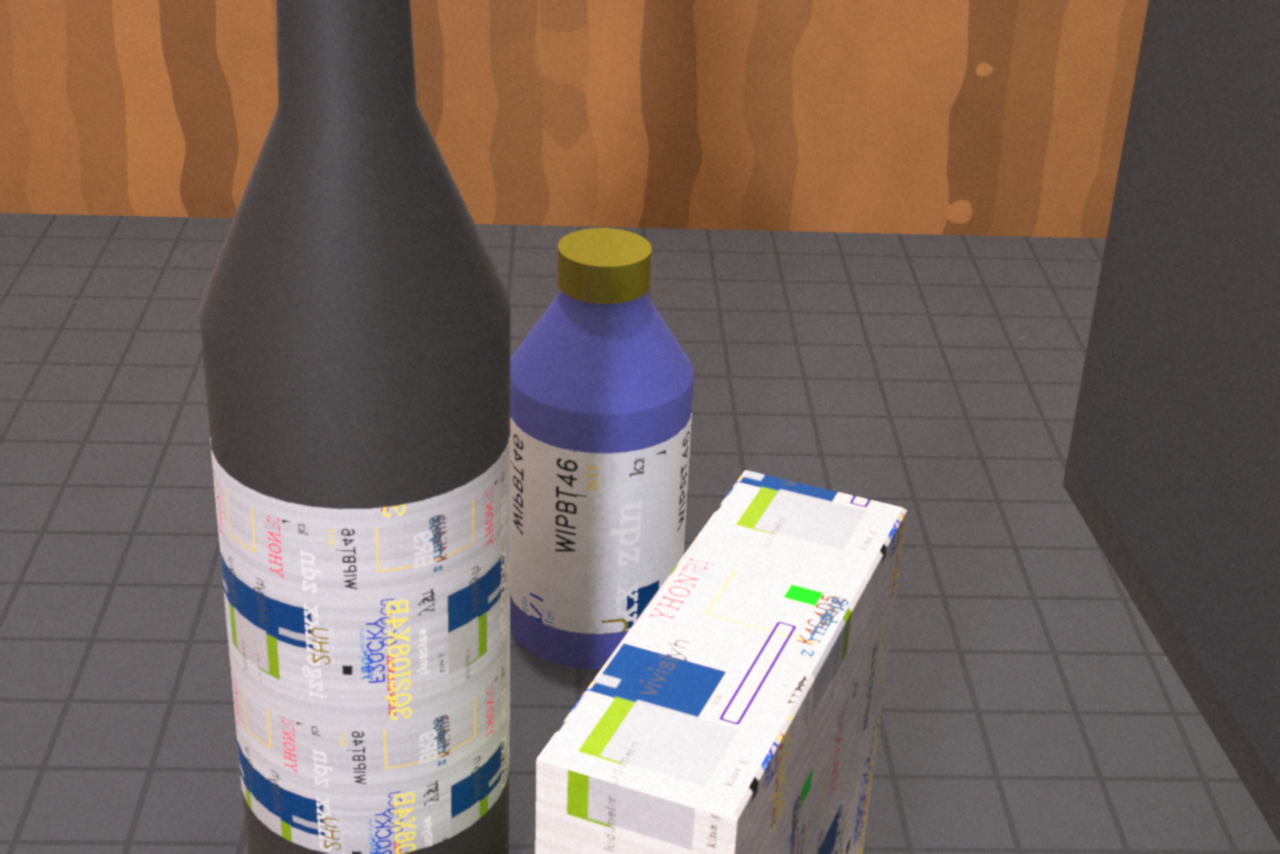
Straight-line distance, the surface at (496, 759) to the bottle at (596, 454): 12.1 cm.
From the lens, the bottle at (596, 454) is about 59.2 cm away.
Looking through the camera, the surface at (496, 759) is about 50.8 cm away.
Compared with the surface at (135, 789), the surface at (933, 236) is farther from the lens by 39.5 cm.
